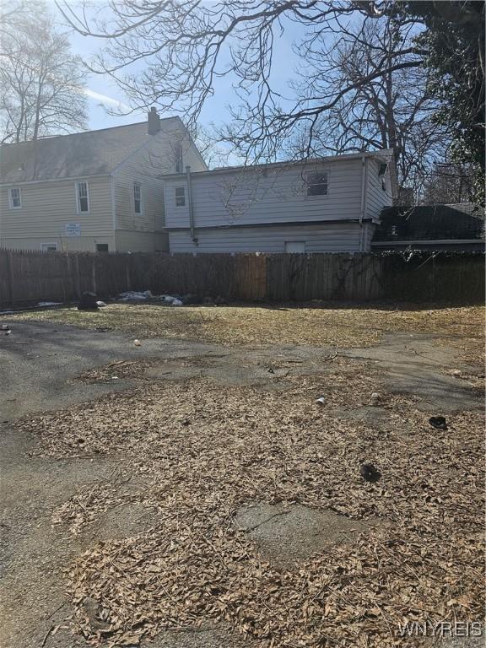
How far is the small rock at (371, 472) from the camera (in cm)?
258.0
